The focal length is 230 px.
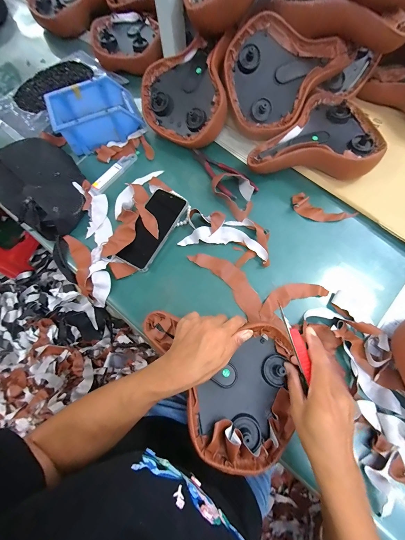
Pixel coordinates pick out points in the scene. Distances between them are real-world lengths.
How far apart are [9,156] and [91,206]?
0.784 feet

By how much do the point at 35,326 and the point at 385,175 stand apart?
47.41 inches

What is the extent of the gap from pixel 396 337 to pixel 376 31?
517 mm

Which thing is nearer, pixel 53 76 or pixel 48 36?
pixel 53 76

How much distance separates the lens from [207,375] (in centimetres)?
28.7

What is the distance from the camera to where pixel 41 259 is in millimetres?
1294

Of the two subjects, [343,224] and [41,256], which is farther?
[41,256]

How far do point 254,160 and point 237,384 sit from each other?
41.0 centimetres

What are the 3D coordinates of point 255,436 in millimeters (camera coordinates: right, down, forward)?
(67, 211, 294)

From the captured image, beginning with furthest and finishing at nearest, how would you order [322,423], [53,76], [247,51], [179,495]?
[53,76] → [247,51] → [322,423] → [179,495]

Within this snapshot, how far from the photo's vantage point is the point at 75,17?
28.42 inches

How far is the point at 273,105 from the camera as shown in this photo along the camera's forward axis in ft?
1.575

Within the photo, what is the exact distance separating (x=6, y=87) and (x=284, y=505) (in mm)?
1570

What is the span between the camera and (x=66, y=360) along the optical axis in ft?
2.852

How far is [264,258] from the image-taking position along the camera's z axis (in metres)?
0.412

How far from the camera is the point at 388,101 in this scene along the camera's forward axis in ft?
1.673

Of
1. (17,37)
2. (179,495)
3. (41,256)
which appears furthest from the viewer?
(41,256)

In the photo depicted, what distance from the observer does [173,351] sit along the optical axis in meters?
0.302

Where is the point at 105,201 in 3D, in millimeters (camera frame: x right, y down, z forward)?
(-200, -142, 477)

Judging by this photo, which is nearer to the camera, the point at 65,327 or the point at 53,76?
the point at 53,76

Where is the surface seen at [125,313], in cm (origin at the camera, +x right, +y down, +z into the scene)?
(-13.5, 7.8, 41.0)

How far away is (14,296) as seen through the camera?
1.112 m

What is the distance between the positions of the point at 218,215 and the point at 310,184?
0.205m
